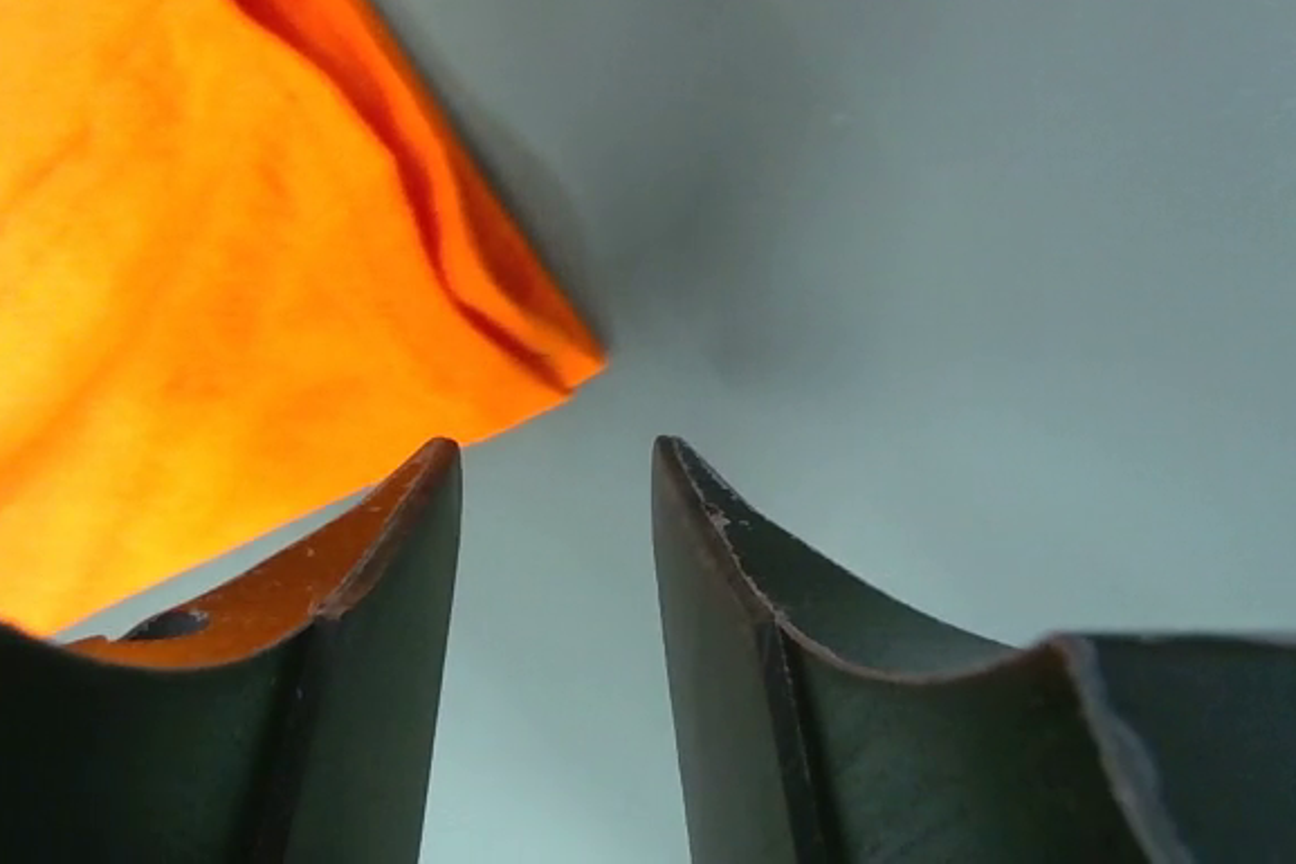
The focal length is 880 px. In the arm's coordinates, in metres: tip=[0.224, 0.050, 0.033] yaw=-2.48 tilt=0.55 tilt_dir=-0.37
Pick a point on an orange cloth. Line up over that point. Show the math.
Orange cloth: at (189, 263)
Spot straight below the gripper: (593, 391)
Offset right in the image: about -0.084 m
Offset up in the image: about 0.020 m
Image right, in the arm's axes = (cos(yaw), sin(yaw)) = (cos(-2.48), sin(-2.48)) = (-0.789, -0.614)
Image up, in the arm's axes = (-sin(yaw), cos(yaw)) = (0.614, -0.789)
Move = offset right * image right + offset up * image up = -0.084 * (-0.789, -0.614) + 0.020 * (0.614, -0.789) = (0.079, 0.036) m
Target = tip + move = (0.224, 0.050) + (0.079, 0.036) = (0.303, 0.086) m
Length of the move = sqrt(0.079^2 + 0.036^2) = 0.087 m
Lined up before moving (within 0.02 m)? 0.087 >= 0.02, so no
